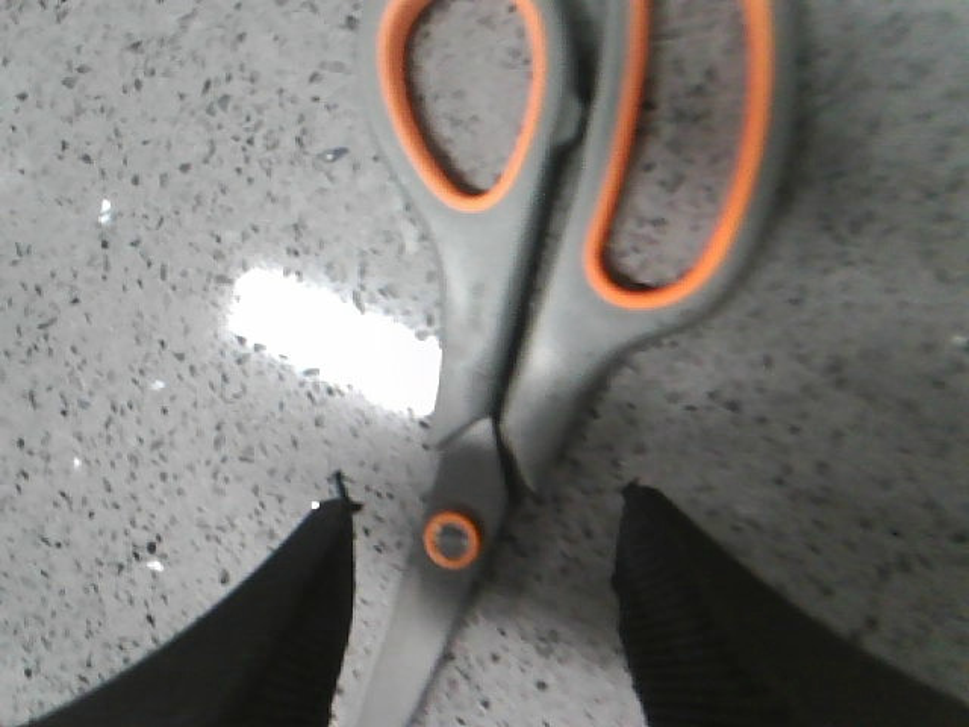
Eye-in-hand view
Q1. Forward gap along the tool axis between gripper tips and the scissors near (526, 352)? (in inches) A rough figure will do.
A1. 1 inch

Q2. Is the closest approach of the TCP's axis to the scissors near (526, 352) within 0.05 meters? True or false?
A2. True

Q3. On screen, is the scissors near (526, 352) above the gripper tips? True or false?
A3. True

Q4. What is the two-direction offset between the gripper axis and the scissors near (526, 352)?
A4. Right by 0.006 meters and up by 0.023 meters

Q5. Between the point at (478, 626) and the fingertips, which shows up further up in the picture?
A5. The fingertips

